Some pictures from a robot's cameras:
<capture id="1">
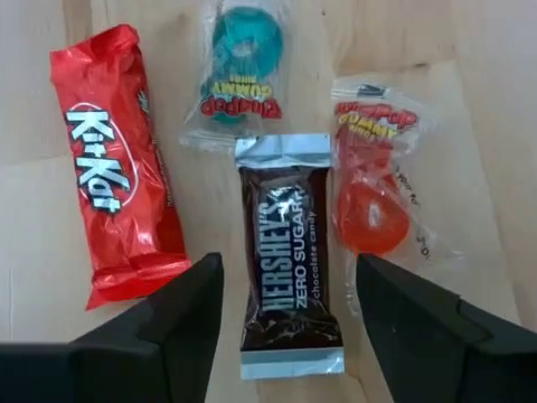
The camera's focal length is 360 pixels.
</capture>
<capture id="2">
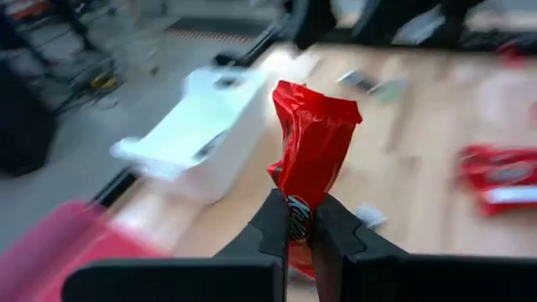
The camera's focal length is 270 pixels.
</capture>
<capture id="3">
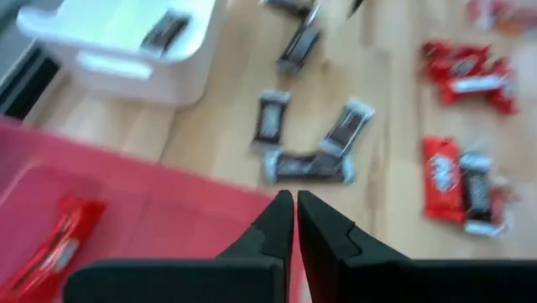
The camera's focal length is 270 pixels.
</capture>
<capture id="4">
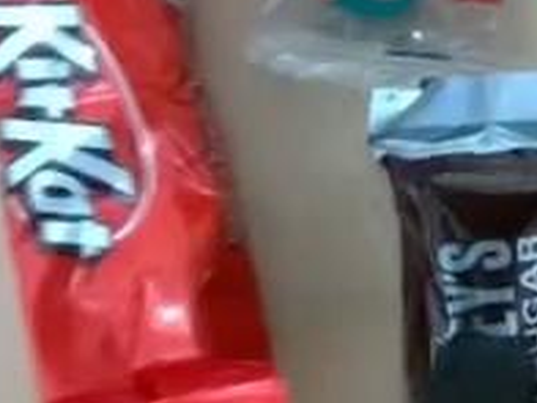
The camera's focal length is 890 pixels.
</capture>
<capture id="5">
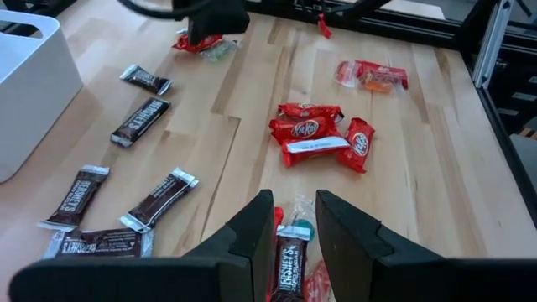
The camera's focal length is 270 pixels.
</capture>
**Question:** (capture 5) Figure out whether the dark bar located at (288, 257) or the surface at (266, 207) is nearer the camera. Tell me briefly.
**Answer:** The surface at (266, 207) is nearer the lens.

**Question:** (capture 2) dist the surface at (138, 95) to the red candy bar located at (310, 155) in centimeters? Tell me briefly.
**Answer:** ~268.6 centimeters

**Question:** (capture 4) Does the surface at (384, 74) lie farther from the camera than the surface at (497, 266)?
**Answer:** yes

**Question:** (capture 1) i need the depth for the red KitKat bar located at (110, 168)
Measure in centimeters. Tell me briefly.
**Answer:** Somewhere near 11.2 centimeters.

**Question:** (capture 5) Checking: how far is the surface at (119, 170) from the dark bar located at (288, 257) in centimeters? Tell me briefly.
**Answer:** Close to 20.5 centimeters.

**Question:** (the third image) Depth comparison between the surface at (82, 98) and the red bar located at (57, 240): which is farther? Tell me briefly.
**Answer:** The surface at (82, 98), by depth.

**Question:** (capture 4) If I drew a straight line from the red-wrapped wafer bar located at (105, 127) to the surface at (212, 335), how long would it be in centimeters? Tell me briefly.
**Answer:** Around 3.0 centimeters.

